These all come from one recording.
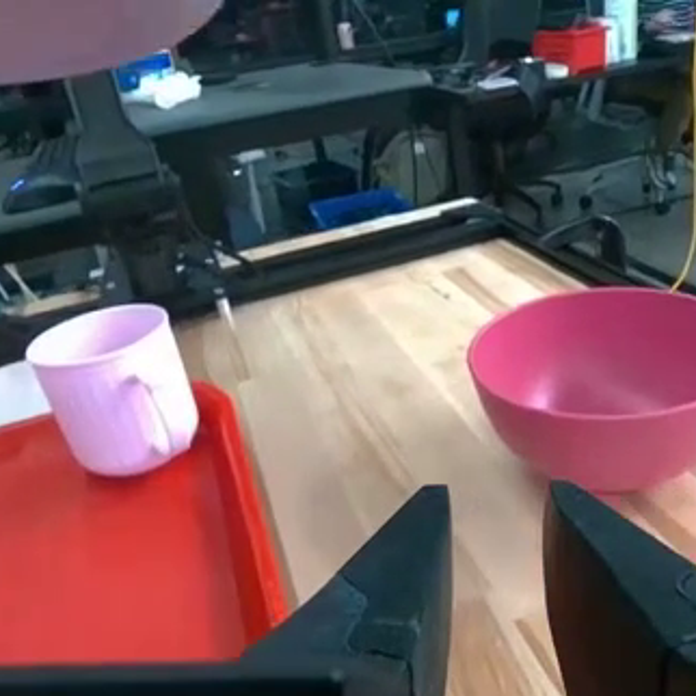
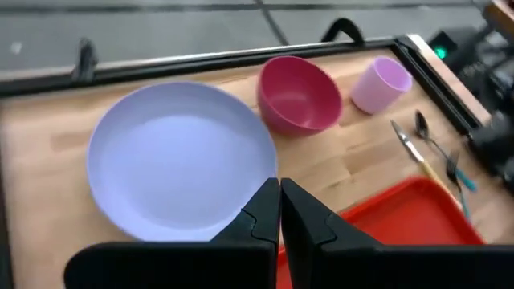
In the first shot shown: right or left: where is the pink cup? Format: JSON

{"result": "left"}

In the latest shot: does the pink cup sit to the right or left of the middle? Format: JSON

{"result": "right"}

